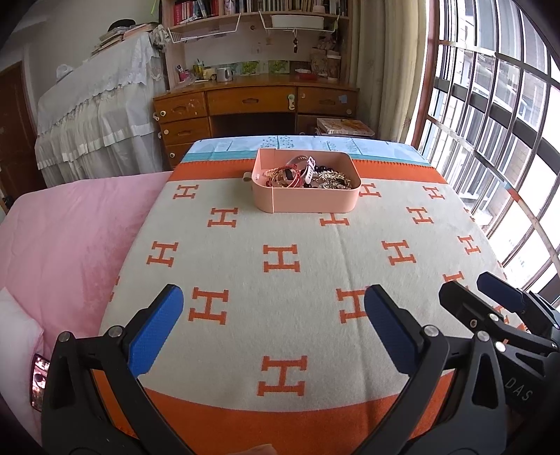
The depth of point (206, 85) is 103 centimeters.
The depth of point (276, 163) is 42 centimeters.
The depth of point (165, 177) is 66 centimeters.
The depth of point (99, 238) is 47 centimeters.
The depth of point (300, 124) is 112 centimeters.
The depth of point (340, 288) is 24 centimeters.
